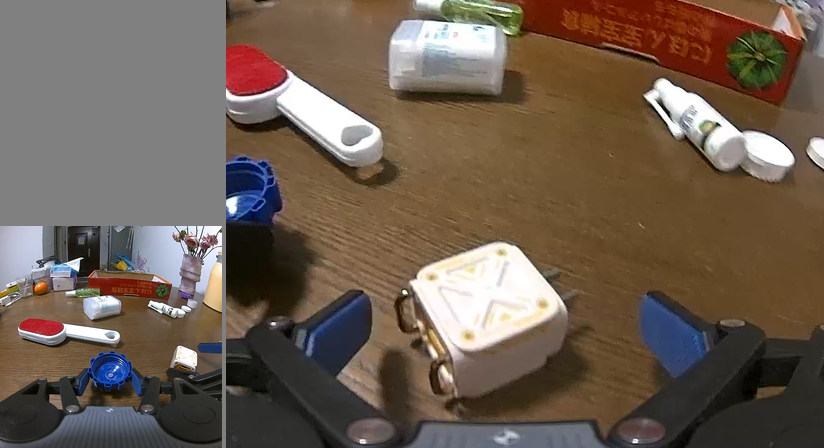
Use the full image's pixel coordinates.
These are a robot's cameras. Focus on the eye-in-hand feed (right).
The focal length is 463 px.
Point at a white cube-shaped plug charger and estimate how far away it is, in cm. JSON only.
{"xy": [492, 317], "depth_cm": 14.2}
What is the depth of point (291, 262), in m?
0.20
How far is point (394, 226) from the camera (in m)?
0.22
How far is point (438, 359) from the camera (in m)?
0.14
